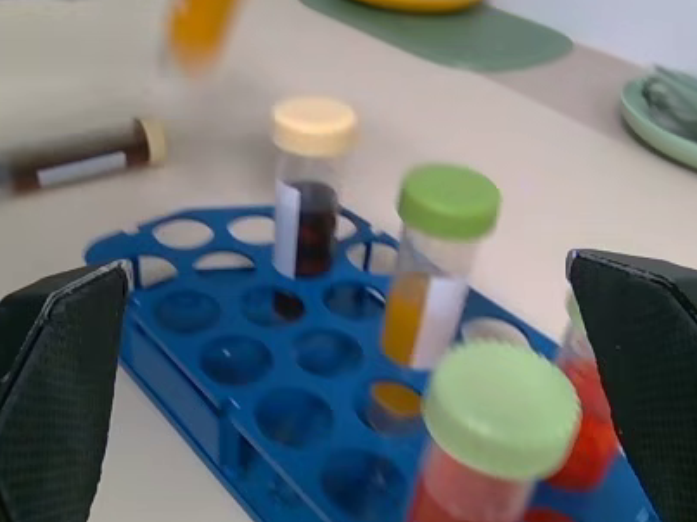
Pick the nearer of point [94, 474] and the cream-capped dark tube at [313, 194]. point [94, 474]
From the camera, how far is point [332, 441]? 9.1 inches
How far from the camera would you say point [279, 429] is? 9.5 inches
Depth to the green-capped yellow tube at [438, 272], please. 9.4 inches
